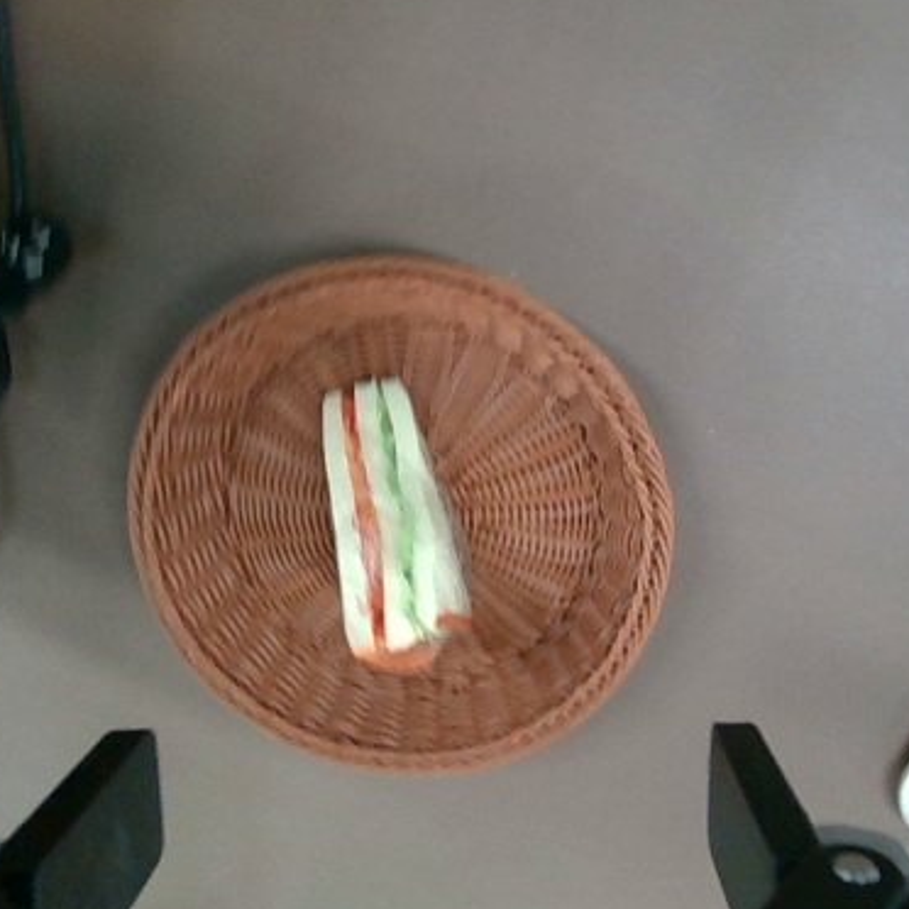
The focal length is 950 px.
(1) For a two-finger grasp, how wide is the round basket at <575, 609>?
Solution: 29.1 centimetres
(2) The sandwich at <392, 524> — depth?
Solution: 46.7 centimetres
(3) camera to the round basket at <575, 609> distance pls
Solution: 55.2 centimetres
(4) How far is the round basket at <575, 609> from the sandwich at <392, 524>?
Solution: 13.8 centimetres
